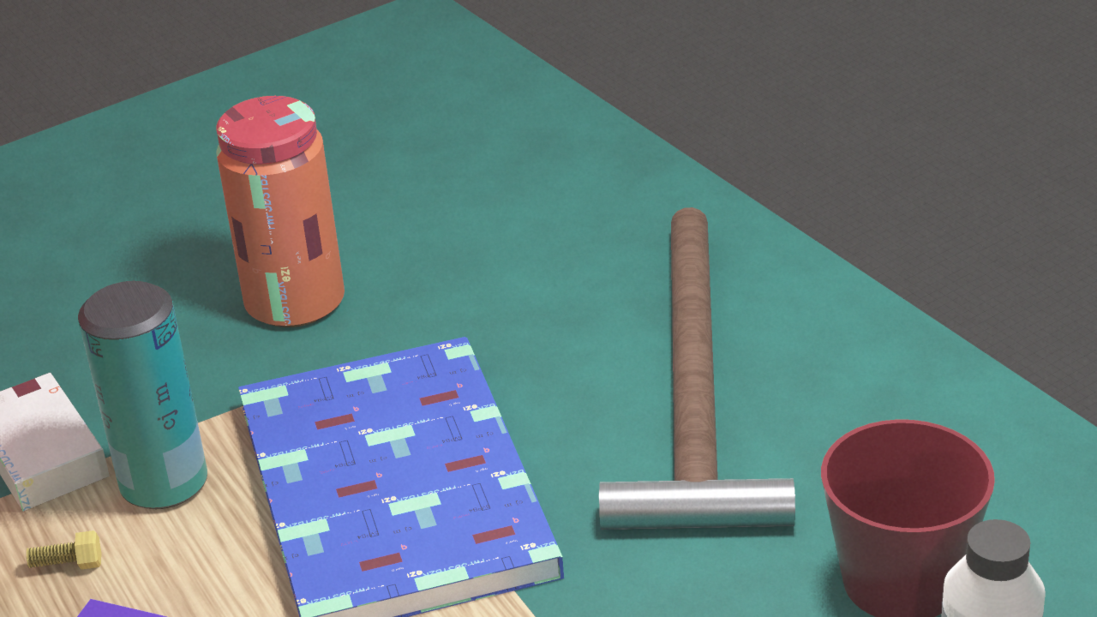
Estimate the true distance between the hammer seen at <694, 421> and the jar seen at <279, 211>. (in m)
Answer: approx. 0.30 meters
What's the distance from my viewpoint to the hammer seen at <694, 421> in m?
Answer: approx. 1.22 meters
How far is the jar seen at <279, 211> from me, looking through this camera in m?
Answer: approx. 1.31 meters
Judging from the image, how far is the bolt seen at <68, 552> from the book seen at <397, 486> in m?
Answer: approx. 0.19 meters
what is distance of the bolt seen at <68, 552> to the camera
(in m)
Answer: approx. 1.18 meters
How far off is point <357, 368> from whoever took this picture in m?
Answer: approx. 1.30 meters
Estimate the camera's range to the book seen at <397, 486>. (in m)
Answer: approx. 1.20 meters
Let me know the depth of point <255, 308>. (in m)
Answer: approx. 1.36 meters
